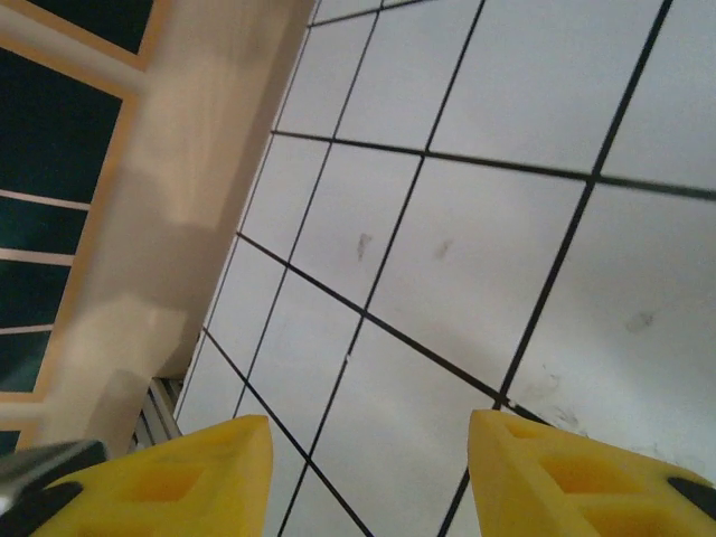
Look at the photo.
Distance from camera to the surface at [373, 41]: does it exceed 0.1 m?
Options: No | Yes
Answer: Yes
From the surface at [322, 48], how far is the surface at [404, 501]?
Options: 0.341 m | 0.488 m
Answer: 0.341 m
Estimate the distance from the camera to the surface at [322, 48].
Options: 0.084 m | 0.176 m | 0.769 m | 0.368 m
Answer: 0.368 m
